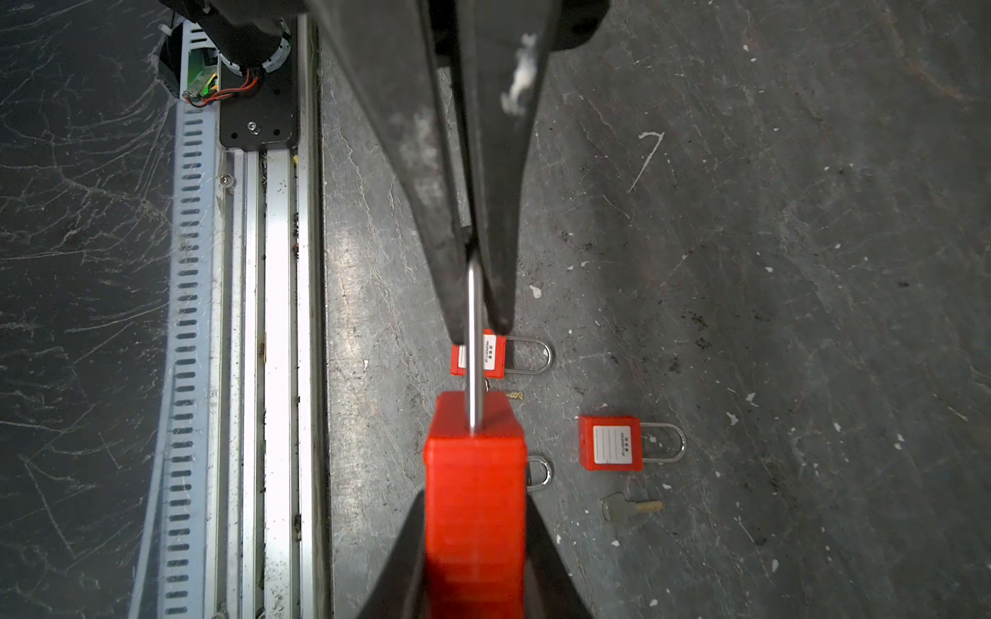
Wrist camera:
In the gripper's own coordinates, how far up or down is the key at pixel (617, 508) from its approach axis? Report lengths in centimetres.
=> The gripper's vertical error to the key at pixel (617, 508), expressed in its own frame, is 18.2 cm down.
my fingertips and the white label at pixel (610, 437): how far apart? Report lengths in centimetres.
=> I'd put it at 22.3 cm.
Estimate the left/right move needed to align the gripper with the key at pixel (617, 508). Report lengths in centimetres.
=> Roughly 12.2 cm to the right for the key at pixel (617, 508).
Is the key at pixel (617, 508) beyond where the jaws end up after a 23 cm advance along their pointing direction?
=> no
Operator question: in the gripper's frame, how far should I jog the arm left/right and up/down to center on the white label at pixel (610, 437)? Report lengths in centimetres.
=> To line the gripper up with the white label at pixel (610, 437) in its own frame, it should move 11.3 cm to the right and 12.6 cm down.
